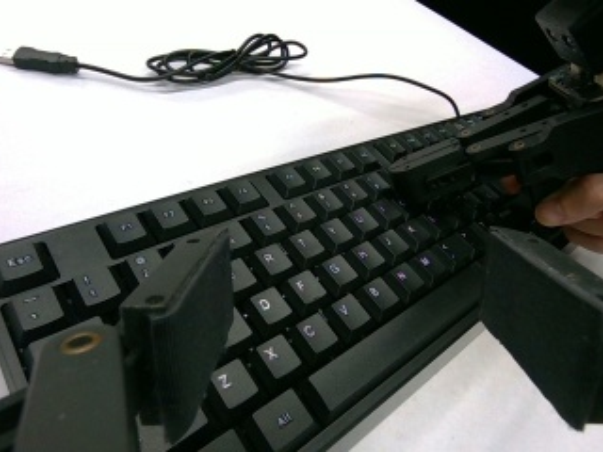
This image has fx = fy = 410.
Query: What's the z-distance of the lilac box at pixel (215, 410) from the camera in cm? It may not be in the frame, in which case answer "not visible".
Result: not visible
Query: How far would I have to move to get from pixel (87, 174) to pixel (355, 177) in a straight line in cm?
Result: 14.4 centimeters
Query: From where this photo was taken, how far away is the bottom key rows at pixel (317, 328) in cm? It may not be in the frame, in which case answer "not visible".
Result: 16.4 centimeters
